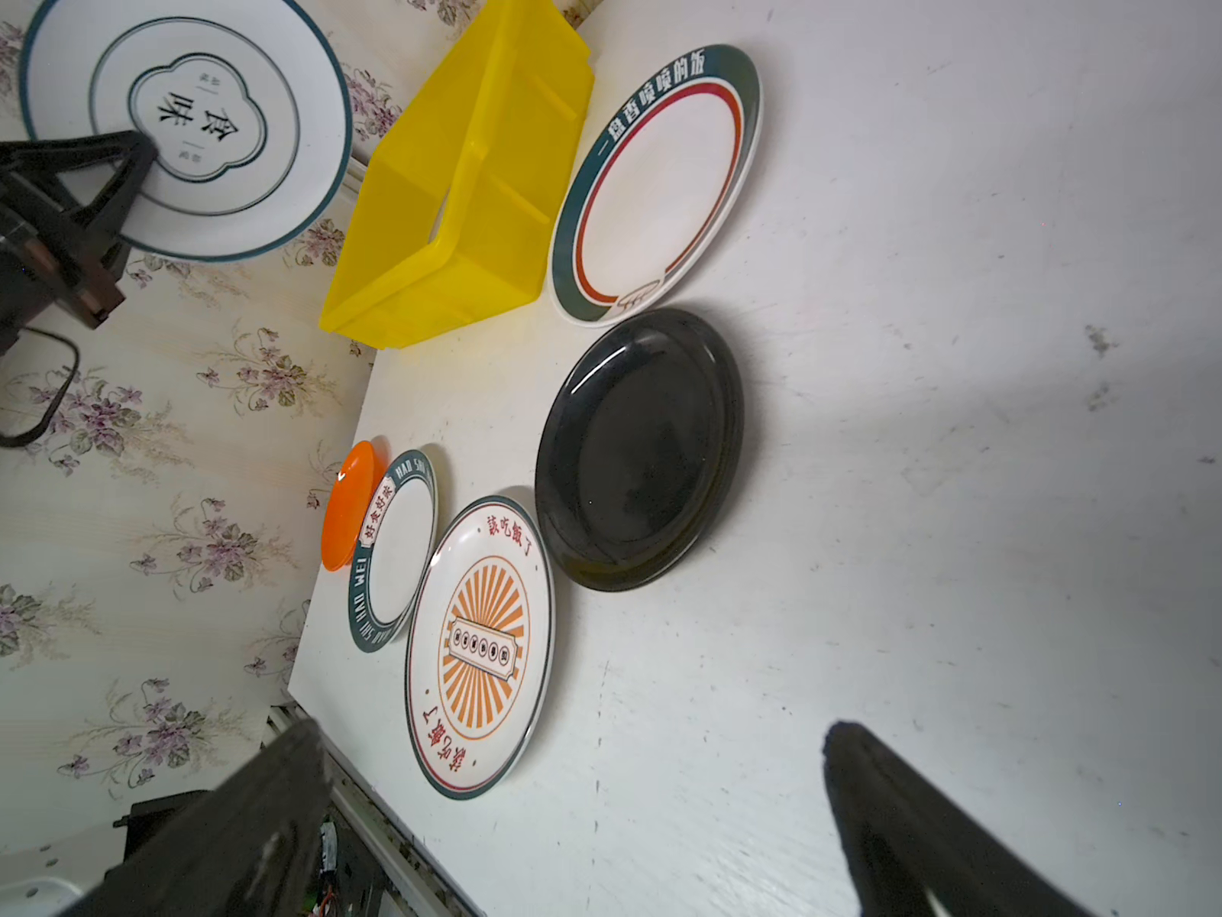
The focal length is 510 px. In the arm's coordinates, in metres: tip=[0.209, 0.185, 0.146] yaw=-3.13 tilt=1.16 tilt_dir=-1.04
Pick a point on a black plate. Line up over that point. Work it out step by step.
Black plate: pixel (644, 425)
Spot straight below the gripper: (867, 732)
Offset right in the picture ≈ -0.085 m
Offset up in the picture ≈ 0.147 m
Picture right, in the arm's axes = (cos(yaw), sin(yaw)) = (cos(-3.13), sin(-3.13)) = (-1.000, -0.012)
Picture up, in the arm's axes = (-sin(yaw), cos(yaw)) = (0.012, -1.000)
Move = offset right · picture right + offset up · picture up = -0.085 · (-1.000, -0.012) + 0.147 · (0.012, -1.000) = (0.087, -0.146) m
Goal = tip + move = (0.209, 0.185) + (0.087, -0.146) = (0.296, 0.039) m
Length of the move = √(0.087² + (-0.146)²) = 0.170 m
Already lined up (within 0.02 m)? 0.170 ≥ 0.02, so no
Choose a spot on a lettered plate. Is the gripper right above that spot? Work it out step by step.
Lettered plate: pixel (664, 166)
Spot straight below the gripper: (867, 732)
Offset right in the picture ≈ -0.050 m
Offset up in the picture ≈ 0.320 m
Picture right, in the arm's axes = (cos(yaw), sin(yaw)) = (cos(-3.13), sin(-3.13)) = (-1.000, -0.012)
Picture up, in the arm's axes = (-sin(yaw), cos(yaw)) = (0.012, -1.000)
Move = offset right · picture right + offset up · picture up = -0.050 · (-1.000, -0.012) + 0.320 · (0.012, -1.000) = (0.054, -0.319) m
Goal = tip + move = (0.209, 0.185) + (0.054, -0.319) = (0.263, -0.134) m
Length of the move = √(0.054² + (-0.319)²) = 0.324 m
Lined up (within 0.02 m)? 0.324 ≥ 0.02, so no
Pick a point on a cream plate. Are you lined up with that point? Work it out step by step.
Cream plate: pixel (486, 609)
Spot straight below the gripper: (867, 732)
Offset right in the picture ≈ -0.241 m
Offset up in the picture ≈ 0.072 m
Picture right, in the arm's axes = (cos(yaw), sin(yaw)) = (cos(-3.13), sin(-3.13)) = (-1.000, -0.012)
Picture up, in the arm's axes = (-sin(yaw), cos(yaw)) = (0.012, -1.000)
Move = offset right · picture right + offset up · picture up = -0.241 · (-1.000, -0.012) + 0.072 · (0.012, -1.000) = (0.242, -0.069) m
Goal = tip + move = (0.209, 0.185) + (0.242, -0.069) = (0.451, 0.116) m
Length of the move = √(0.242² + (-0.069)²) = 0.252 m
Lined up (within 0.02 m)? 0.252 ≥ 0.02, so no
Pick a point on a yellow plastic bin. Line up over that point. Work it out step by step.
Yellow plastic bin: pixel (466, 179)
Spot straight below the gripper: (867, 732)
Offset right in the picture ≈ -0.161 m
Offset up in the picture ≈ 0.339 m
Picture right, in the arm's axes = (cos(yaw), sin(yaw)) = (cos(-3.13), sin(-3.13)) = (-1.000, -0.012)
Picture up, in the arm's axes = (-sin(yaw), cos(yaw)) = (0.012, -1.000)
Move = offset right · picture right + offset up · picture up = -0.161 · (-1.000, -0.012) + 0.339 · (0.012, -1.000) = (0.165, -0.337) m
Goal = tip + move = (0.209, 0.185) + (0.165, -0.337) = (0.374, -0.152) m
Length of the move = √(0.165² + (-0.337)²) = 0.375 m
Already lined up (within 0.02 m)? 0.375 ≥ 0.02, so no
